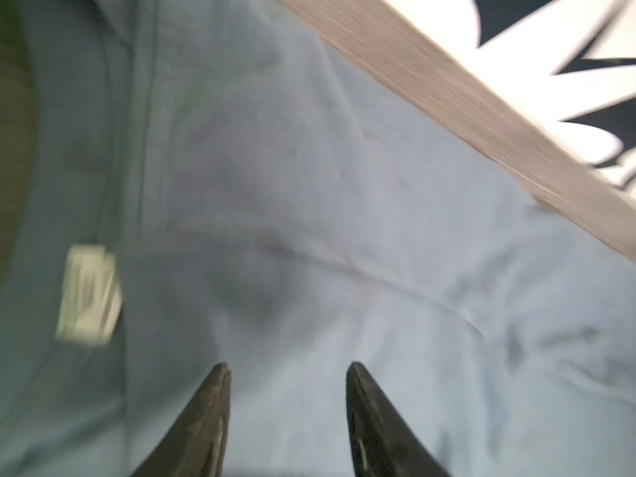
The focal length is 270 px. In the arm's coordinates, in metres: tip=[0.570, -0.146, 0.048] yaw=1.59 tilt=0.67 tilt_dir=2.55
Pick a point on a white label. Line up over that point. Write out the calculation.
White label: at (92, 293)
Going straight down, the gripper lands at: (257, 358)
Error right in the picture ≈ -0.061 m
Error up in the picture ≈ 0.030 m
Picture right, in the arm's axes = (cos(yaw), sin(yaw)) = (cos(1.59), sin(1.59)) = (-0.019, 1.000)
Picture up, in the arm's axes = (-sin(yaw), cos(yaw)) = (-1.000, -0.019)
Move = error right × picture right + error up × picture up = -0.061 × (-0.019, 1.000) + 0.030 × (-1.000, -0.019) = (-0.029, -0.062) m
Goal = tip + move = (0.570, -0.146) + (-0.029, -0.062) = (0.541, -0.208) m
Distance to move = √((-0.029)² + (-0.062)²) = 0.068 m
Lined up before moving (within 0.02 m)? 0.068 ≥ 0.02, so no
